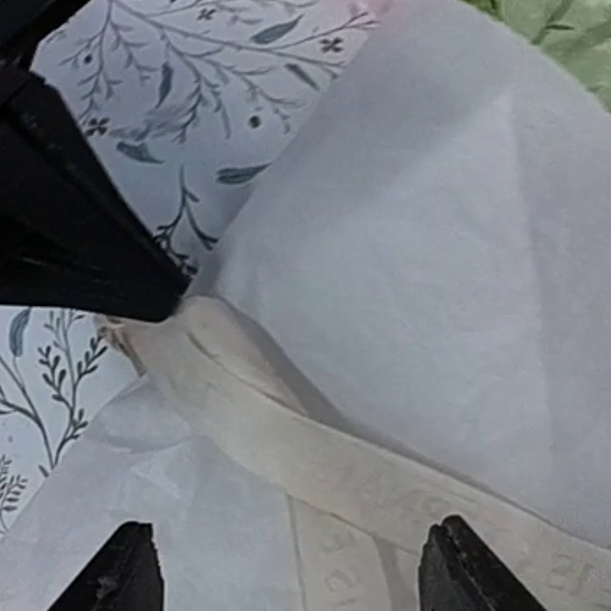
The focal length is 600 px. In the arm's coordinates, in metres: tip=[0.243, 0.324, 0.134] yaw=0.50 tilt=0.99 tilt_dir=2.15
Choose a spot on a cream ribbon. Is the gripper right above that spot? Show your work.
Cream ribbon: at (356, 492)
Where the gripper would land: (322, 554)
Offset right in the image ~ 0.011 m
Offset up in the image ~ 0.018 m
Image right, in the arm's axes = (cos(yaw), sin(yaw)) = (cos(0.50), sin(0.50)) = (0.878, 0.479)
Image up, in the arm's axes = (-sin(yaw), cos(yaw)) = (-0.479, 0.878)
Move = offset right * image right + offset up * image up = 0.011 * (0.878, 0.479) + 0.018 * (-0.479, 0.878) = (0.001, 0.021) m
Target = tip + move = (0.243, 0.324) + (0.001, 0.021) = (0.244, 0.345) m
Length of the move = sqrt(0.001**2 + 0.021**2) = 0.021 m
Lined up (within 0.02 m)? 0.021 >= 0.02, so no
